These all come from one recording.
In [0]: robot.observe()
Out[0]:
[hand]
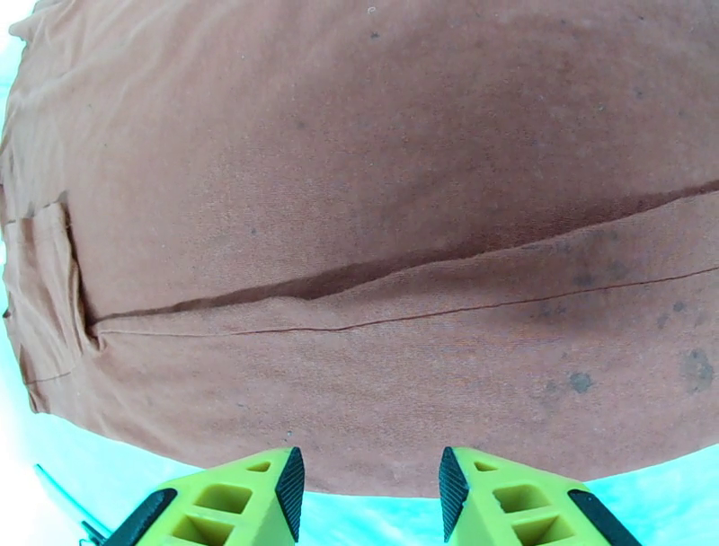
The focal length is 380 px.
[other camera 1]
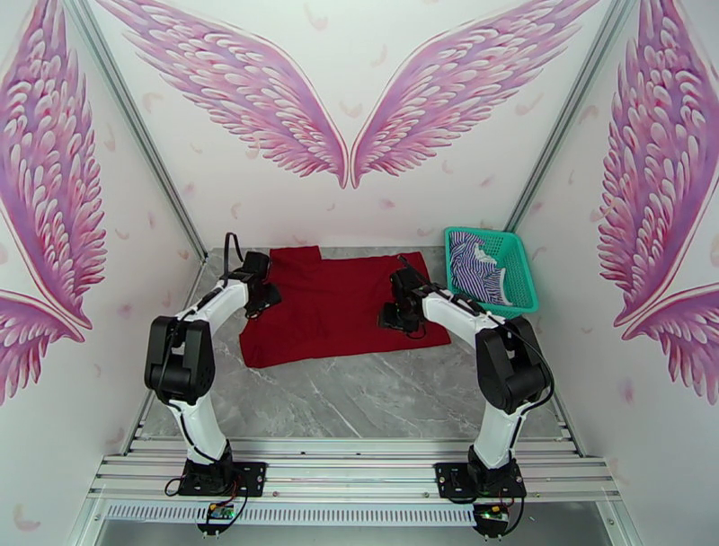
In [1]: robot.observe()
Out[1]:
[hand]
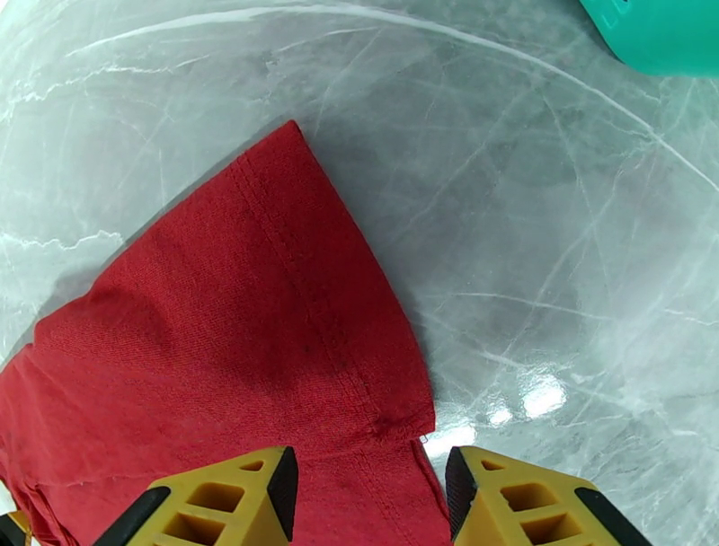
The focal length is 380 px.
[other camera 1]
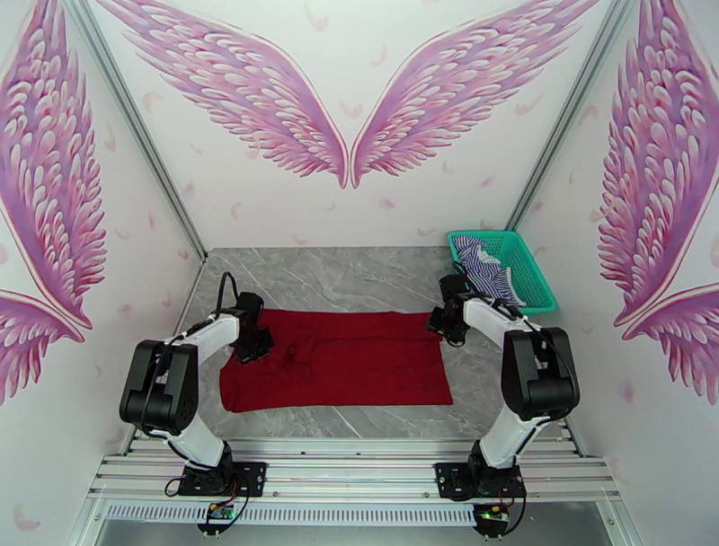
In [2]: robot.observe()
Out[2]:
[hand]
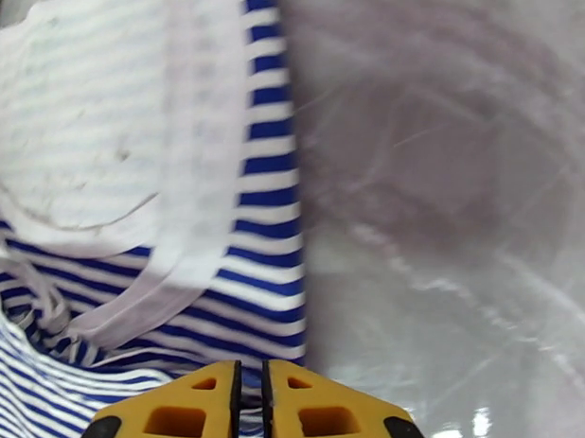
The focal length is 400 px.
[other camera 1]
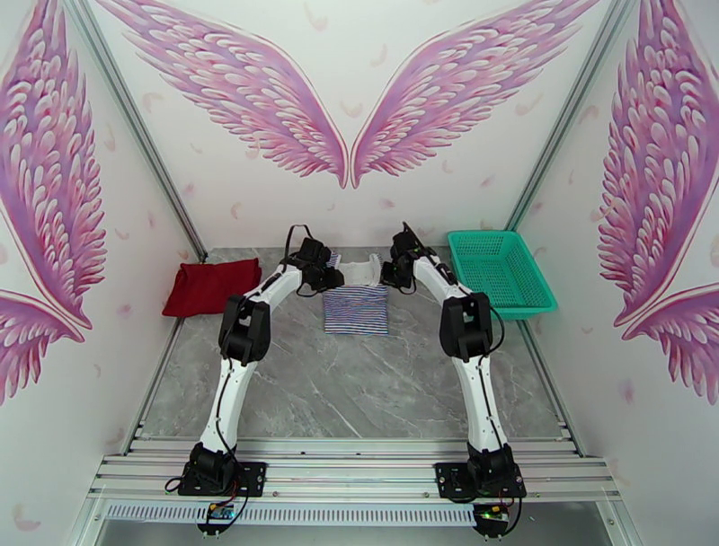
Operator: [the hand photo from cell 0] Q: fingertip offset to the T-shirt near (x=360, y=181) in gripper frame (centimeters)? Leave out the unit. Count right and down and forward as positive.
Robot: -0.6, -5.3, +7.8
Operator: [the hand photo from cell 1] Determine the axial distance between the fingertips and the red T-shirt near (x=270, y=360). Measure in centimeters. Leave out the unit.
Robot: 3.8
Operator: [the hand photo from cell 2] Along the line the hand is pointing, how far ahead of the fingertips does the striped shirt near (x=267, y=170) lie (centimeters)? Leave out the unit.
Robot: 4.2
